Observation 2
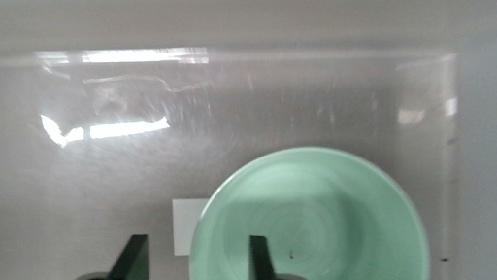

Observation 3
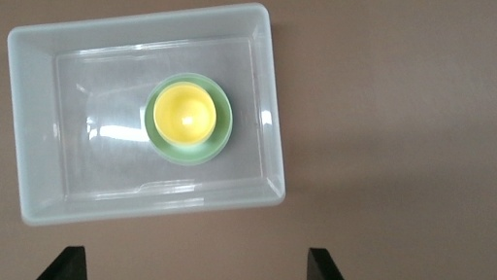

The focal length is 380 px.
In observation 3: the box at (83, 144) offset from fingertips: Left by 19.3 cm; up by 0.5 cm; forward by 39.1 cm.
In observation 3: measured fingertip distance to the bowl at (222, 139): 35.8 cm.
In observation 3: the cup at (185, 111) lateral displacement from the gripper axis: Left by 3.8 cm.
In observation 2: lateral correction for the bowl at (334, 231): Right.
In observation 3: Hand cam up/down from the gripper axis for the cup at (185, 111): Up.
